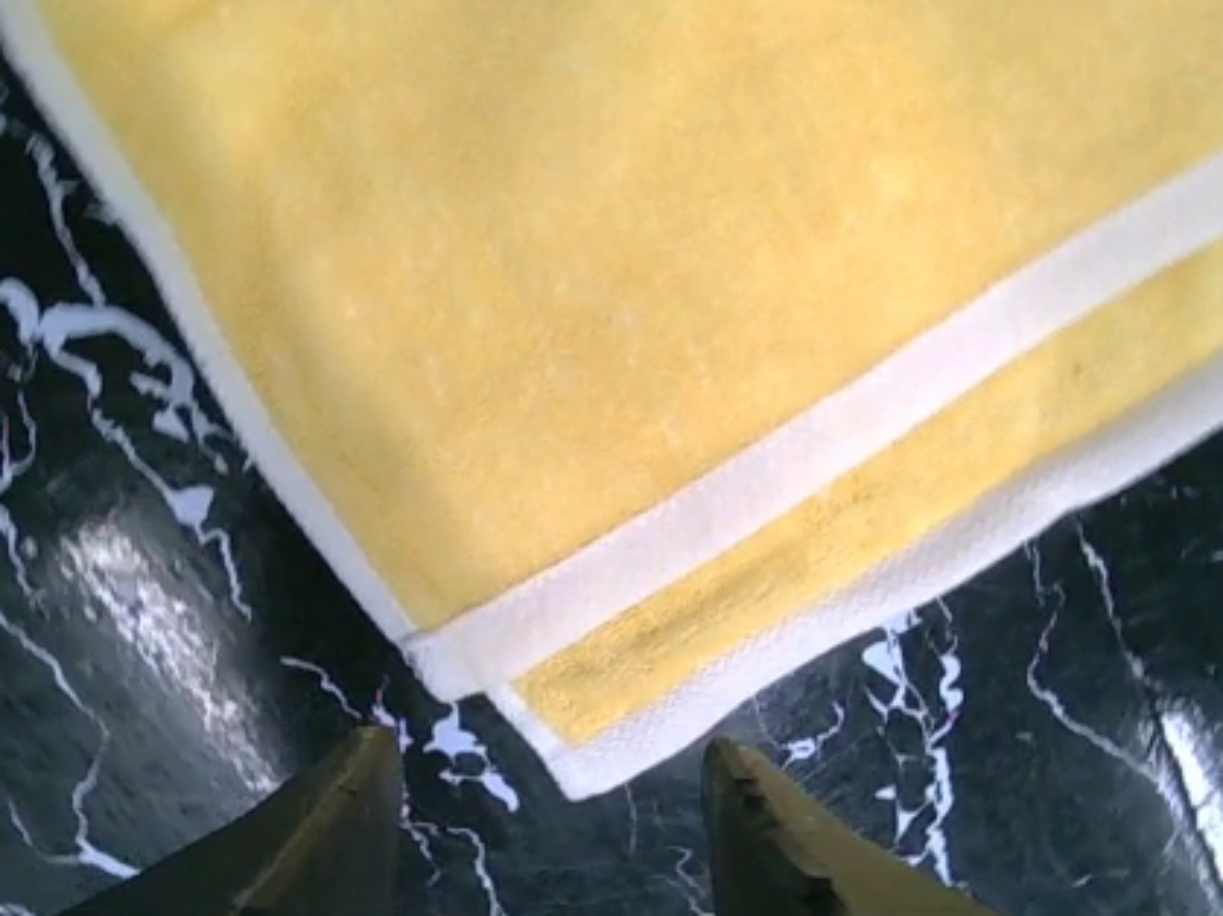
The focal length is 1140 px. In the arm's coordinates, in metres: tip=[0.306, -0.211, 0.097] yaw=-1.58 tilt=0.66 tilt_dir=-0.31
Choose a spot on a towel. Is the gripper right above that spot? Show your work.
Towel: pixel (666, 284)
Where the gripper would land: (462, 621)
Gap right in the picture: about 0.039 m
Gap up in the picture: about 0.065 m
Picture right, in the arm's axes = (cos(yaw), sin(yaw)) = (cos(-1.58), sin(-1.58)) = (-0.009, -1.000)
Picture up, in the arm's axes = (-sin(yaw), cos(yaw)) = (1.000, -0.009)
Move = gap right * picture right + gap up * picture up = 0.039 * (-0.009, -1.000) + 0.065 * (1.000, -0.009) = (0.065, -0.040) m
Goal = tip + move = (0.306, -0.211) + (0.065, -0.040) = (0.371, -0.251) m
Length of the move = sqrt(0.065^2 + (-0.040)^2) = 0.076 m
Lined up (within 0.02 m)? 0.076 >= 0.02, so no
